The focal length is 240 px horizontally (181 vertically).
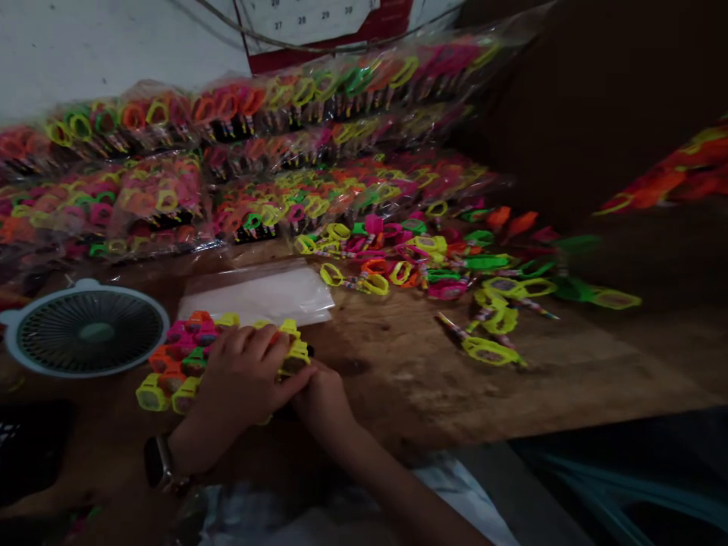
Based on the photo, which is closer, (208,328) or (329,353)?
(208,328)

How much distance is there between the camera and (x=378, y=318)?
1.393ft

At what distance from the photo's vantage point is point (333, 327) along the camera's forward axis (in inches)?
15.71

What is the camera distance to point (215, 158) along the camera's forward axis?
47.1cm

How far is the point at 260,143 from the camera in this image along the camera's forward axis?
488mm

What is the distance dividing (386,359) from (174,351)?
11.61 inches

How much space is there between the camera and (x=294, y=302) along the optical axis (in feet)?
1.346

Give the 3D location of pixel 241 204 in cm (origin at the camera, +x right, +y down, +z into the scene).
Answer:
(-26.4, -20.2, 46.6)

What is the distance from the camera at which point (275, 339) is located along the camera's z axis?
23.7cm

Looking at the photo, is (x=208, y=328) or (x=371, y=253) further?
(x=371, y=253)

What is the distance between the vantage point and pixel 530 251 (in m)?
0.552

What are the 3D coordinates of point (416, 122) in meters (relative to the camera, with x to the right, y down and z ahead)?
(0.113, -0.459, 0.594)

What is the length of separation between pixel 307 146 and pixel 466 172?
1.162 feet

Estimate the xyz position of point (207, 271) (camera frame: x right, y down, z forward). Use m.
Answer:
(-0.326, -0.003, 0.434)

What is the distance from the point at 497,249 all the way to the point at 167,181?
647 millimetres

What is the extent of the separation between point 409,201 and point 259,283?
42.1 cm

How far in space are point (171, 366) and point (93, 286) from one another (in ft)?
0.636

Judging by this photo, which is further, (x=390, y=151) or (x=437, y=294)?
(x=390, y=151)

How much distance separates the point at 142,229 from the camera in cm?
38.6

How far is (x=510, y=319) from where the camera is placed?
43.8 centimetres

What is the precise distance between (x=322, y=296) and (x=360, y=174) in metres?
0.391
